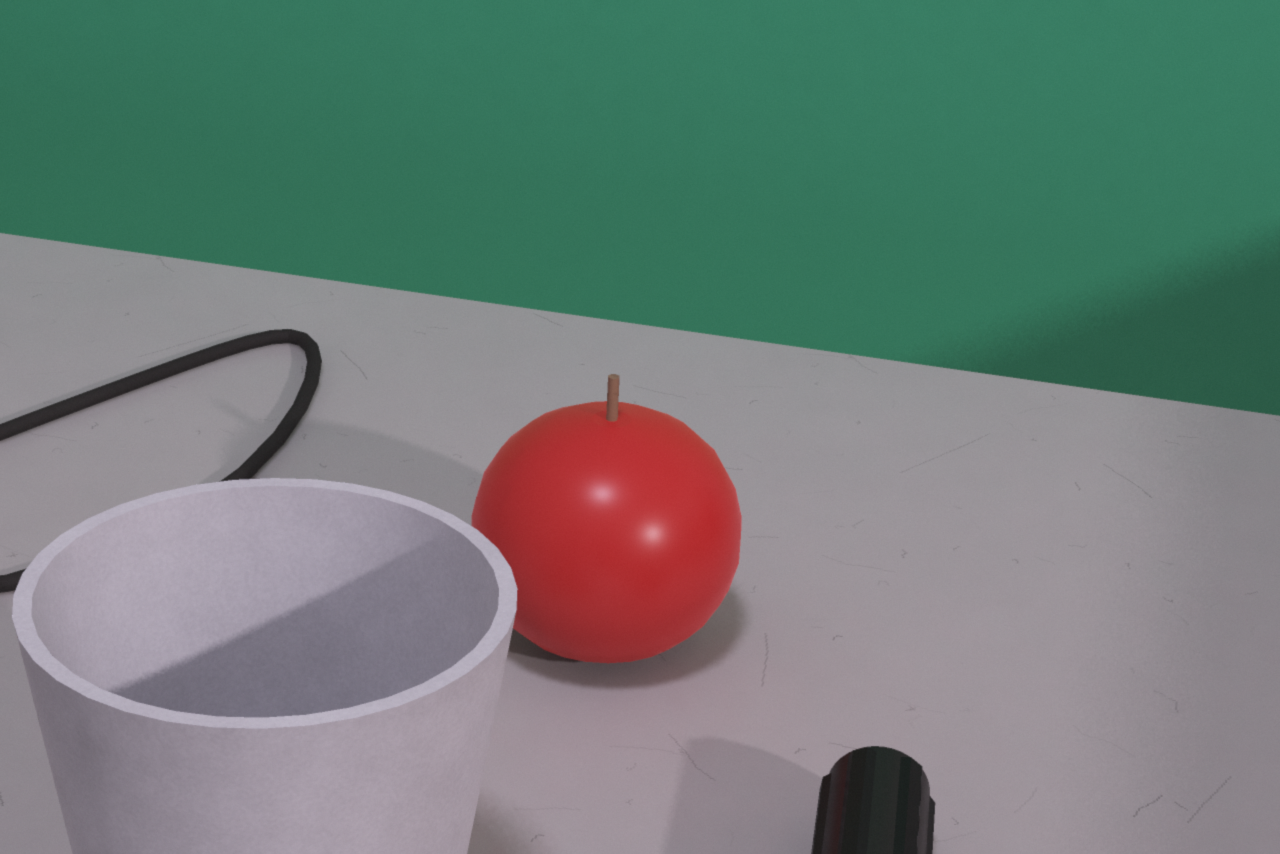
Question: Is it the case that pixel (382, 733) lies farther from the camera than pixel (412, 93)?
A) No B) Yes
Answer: A

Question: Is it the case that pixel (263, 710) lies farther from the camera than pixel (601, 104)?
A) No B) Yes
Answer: A

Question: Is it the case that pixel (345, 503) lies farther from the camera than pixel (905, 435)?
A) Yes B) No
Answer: B

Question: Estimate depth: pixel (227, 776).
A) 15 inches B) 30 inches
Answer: A

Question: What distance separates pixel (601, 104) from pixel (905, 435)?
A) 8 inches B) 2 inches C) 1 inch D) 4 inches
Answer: A

